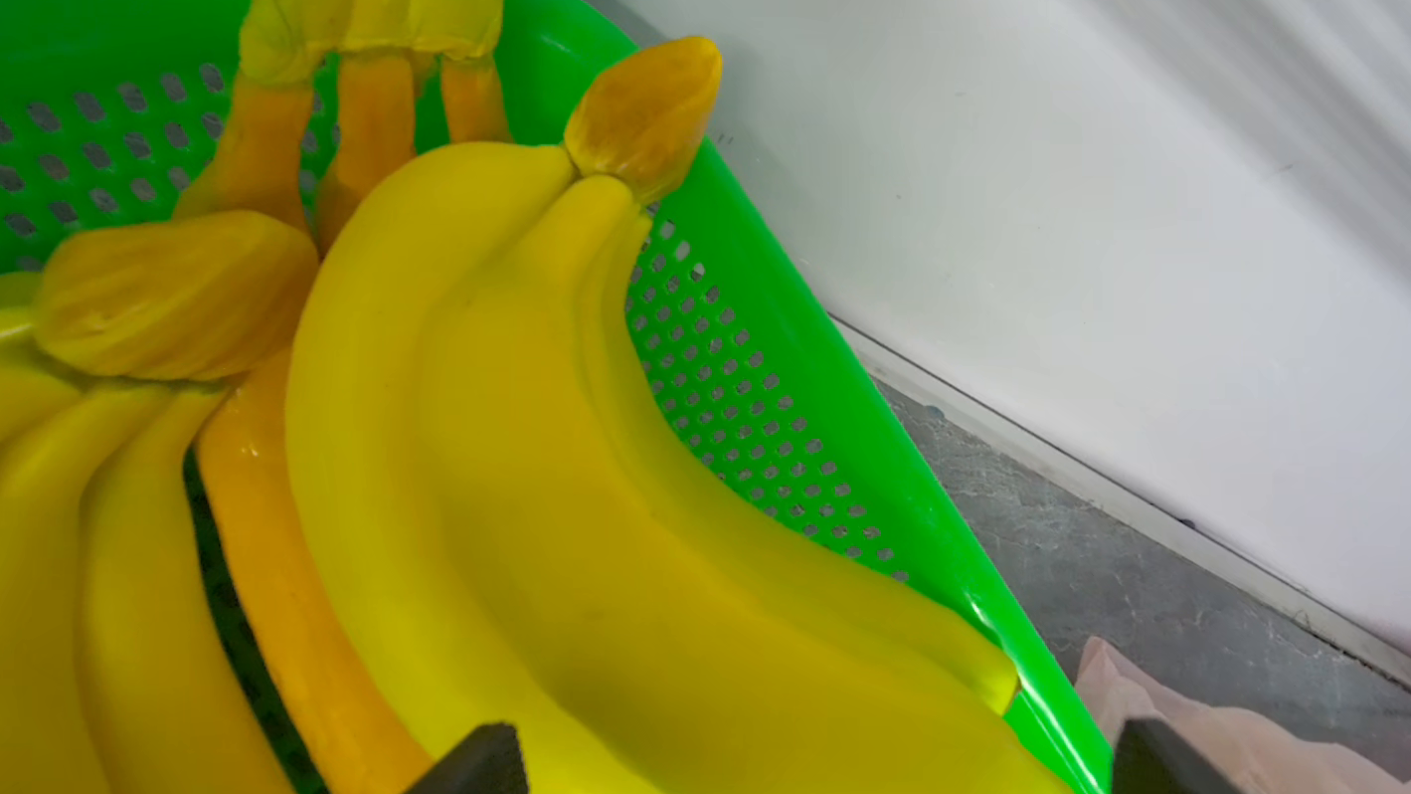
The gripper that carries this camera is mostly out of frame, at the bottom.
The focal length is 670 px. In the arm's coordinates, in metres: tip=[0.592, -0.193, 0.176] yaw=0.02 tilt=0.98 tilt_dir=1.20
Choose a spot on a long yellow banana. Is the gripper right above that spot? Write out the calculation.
Long yellow banana: pixel (368, 493)
Spot straight below the gripper: (743, 751)
Error right in the image ≈ -0.063 m
Error up in the image ≈ 0.039 m
Image right, in the arm's axes = (cos(yaw), sin(yaw)) = (cos(0.02), sin(0.02)) = (1.000, 0.020)
Image up, in the arm's axes = (-sin(yaw), cos(yaw)) = (-0.020, 1.000)
Move = error right × image right + error up × image up = -0.063 × (1.000, 0.020) + 0.039 × (-0.020, 1.000) = (-0.064, 0.038) m
New position = tip + move = (0.592, -0.193) + (-0.064, 0.038) = (0.528, -0.155) m
Length of the move = √((-0.064)² + 0.038²) = 0.074 m
Lined up (within 0.02 m)? 0.074 ≥ 0.02, so no
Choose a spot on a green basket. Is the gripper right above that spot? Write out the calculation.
Green basket: pixel (30, 78)
Spot straight below the gripper: (743, 751)
Error right in the image ≈ -0.137 m
Error up in the image ≈ 0.113 m
Image right, in the arm's axes = (cos(yaw), sin(yaw)) = (cos(0.02), sin(0.02)) = (1.000, 0.020)
Image up, in the arm's axes = (-sin(yaw), cos(yaw)) = (-0.020, 1.000)
Move = error right × image right + error up × image up = -0.137 × (1.000, 0.020) + 0.113 × (-0.020, 1.000) = (-0.139, 0.110) m
New position = tip + move = (0.592, -0.193) + (-0.139, 0.110) = (0.453, -0.083) m
Length of the move = √((-0.139)² + 0.110²) = 0.177 m
Lined up (within 0.02 m)? 0.177 ≥ 0.02, so no
